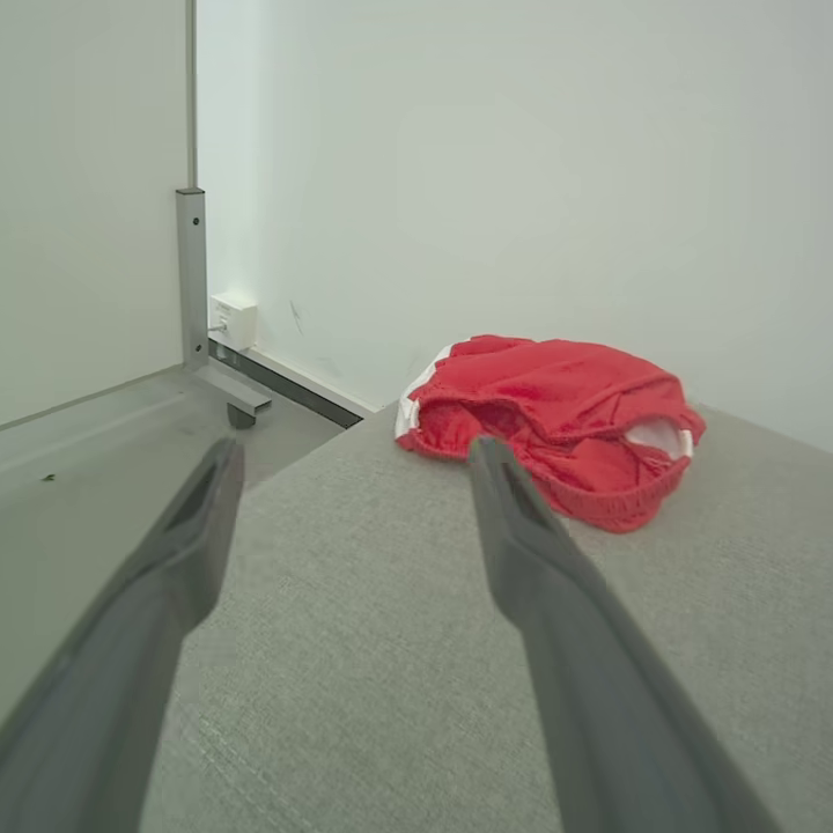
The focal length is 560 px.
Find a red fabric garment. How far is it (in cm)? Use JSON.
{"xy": [550, 395], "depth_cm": 39.4}
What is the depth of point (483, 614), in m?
0.268
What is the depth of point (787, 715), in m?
0.230
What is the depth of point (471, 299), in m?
0.773
